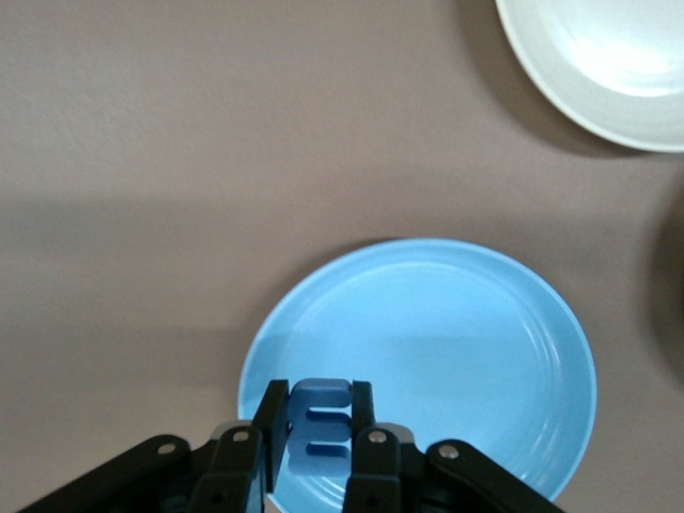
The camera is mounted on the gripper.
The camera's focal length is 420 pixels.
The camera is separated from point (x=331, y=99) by twenty-two centimetres.
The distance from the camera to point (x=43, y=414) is twenty-five centimetres.
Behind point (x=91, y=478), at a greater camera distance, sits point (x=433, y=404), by fifteen centimetres.
